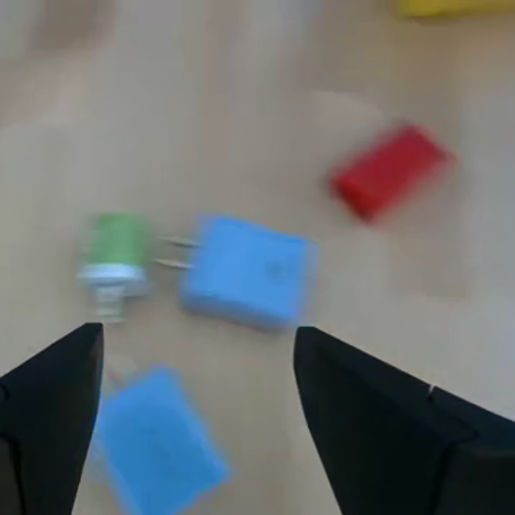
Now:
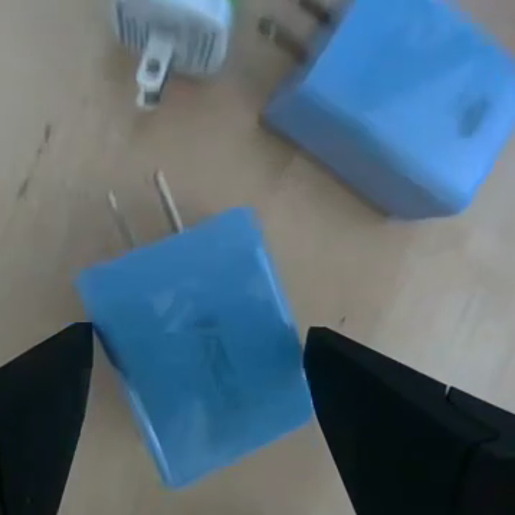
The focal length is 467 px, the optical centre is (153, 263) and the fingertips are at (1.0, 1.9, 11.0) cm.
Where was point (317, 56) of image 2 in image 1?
[194, 266]
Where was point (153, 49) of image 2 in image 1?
[105, 292]
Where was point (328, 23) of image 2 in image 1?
[194, 247]
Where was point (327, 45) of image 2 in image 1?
[198, 259]
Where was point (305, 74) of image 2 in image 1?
[190, 278]
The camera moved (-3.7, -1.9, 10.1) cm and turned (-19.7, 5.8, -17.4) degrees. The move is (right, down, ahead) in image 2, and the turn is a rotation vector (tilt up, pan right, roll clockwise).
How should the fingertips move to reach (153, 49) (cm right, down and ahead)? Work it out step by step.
Same point in image 1: (105, 292)
Lens distortion: small
Without the rotation = (105, 292) rotated by (19.7, -5.8, 17.4) degrees = (72, 105)
Parallax in x = 72 − 153 = -81 px
Pixels from centre = 72 − 153 = -81 px
Depth = (focal length × move right − pixels from centre × move ahead) ÷ parallax = (467 × (-3.7) − (-81) × 10.1) ÷ (-81) = (-1727.9 − (-818.1)) ÷ (-81) = -909.8 ÷ (-81) = 11.2 cm
Right of the camera = (x − centre x) × depth ÷ focal length = (153 − 153) × 11.2 ÷ 467 = 0.0 cm
Down from the camera = (y − centre y) × depth ÷ focal length = (49 − 263) × 11.2 ÷ 467 = -5.1 cm
Offset = (right, down, depth) − fingertips = (0.0, -5.1, 11.2) − (1.0, 1.9, 11.0) = (-1.0, -7.0, 0.2) cm
Between the fingers? no
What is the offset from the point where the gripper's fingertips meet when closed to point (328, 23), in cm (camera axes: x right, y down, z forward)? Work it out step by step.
Same point in image 1: (194, 247)
Lens distortion: small
Without the rotation = (194, 247) rotated by (19.7, -5.8, 17.4) degrees = (177, 88)
Parallax in x = 177 − 328 = -151 px
Pixels from centre = 177 − 153 = 24 px
Depth = (focal length × move right − pixels from centre × move ahead) ÷ parallax = (467 × (-3.7) − 24 × 10.1) ÷ (-151) = (-1727.9 − 242.4) ÷ (-151) = -1970.3 ÷ (-151) = 13.0 cm
Right of the camera = (x − centre x) × depth ÷ focal length = (328 − 153) × 13.0 ÷ 467 = 4.9 cm
Down from the camera = (y − centre y) × depth ÷ focal length = (23 − 263) × 13.0 ÷ 467 = -6.7 cm
Offset = (right, down, depth) − fingertips = (4.9, -6.7, 13.0) − (1.0, 1.9, 11.0) = (3.9, -8.6, 2.0) cm
Between the fingers? no
